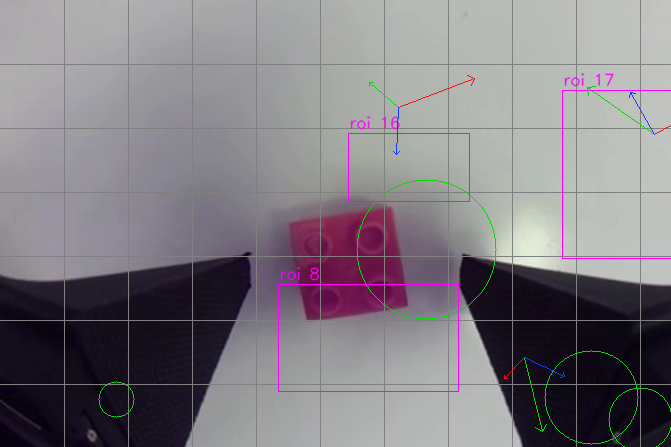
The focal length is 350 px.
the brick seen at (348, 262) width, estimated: 32 mm
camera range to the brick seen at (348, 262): 106 mm
